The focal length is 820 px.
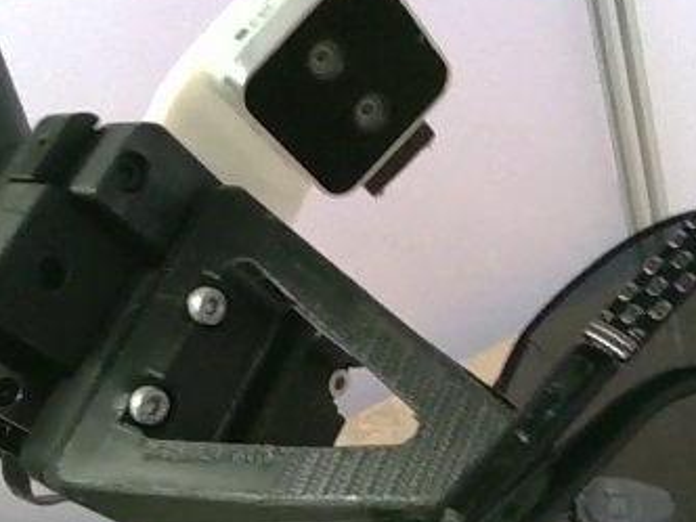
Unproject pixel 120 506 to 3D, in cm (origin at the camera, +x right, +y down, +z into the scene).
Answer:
(-4.0, 4.4, 14.2)

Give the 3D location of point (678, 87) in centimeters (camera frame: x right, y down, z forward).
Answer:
(29.7, -15.7, 76.4)

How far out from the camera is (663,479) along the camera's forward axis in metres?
0.106

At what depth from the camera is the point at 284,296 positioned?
16.0 cm

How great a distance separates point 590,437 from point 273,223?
0.234ft

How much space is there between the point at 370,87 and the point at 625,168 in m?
0.701

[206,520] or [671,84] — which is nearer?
[206,520]

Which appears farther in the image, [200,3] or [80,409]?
[200,3]

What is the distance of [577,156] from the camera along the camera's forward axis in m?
0.816

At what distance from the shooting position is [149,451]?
138mm

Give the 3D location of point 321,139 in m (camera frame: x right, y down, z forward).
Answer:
(-0.006, -0.027, 0.186)

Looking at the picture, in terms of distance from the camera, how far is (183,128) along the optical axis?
0.179m

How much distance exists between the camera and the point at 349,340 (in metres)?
0.136

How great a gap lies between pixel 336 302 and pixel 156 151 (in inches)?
1.83

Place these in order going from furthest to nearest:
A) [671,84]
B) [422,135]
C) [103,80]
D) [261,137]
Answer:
[671,84], [103,80], [422,135], [261,137]

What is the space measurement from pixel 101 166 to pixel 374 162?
0.070 meters

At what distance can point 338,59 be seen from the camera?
0.180m

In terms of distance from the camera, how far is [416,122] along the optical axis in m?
0.197

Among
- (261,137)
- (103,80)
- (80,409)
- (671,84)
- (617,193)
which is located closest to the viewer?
(80,409)

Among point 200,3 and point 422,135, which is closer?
point 422,135

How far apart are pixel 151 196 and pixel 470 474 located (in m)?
0.082

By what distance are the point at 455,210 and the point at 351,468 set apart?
2.195 feet

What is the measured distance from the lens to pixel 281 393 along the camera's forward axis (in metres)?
0.165
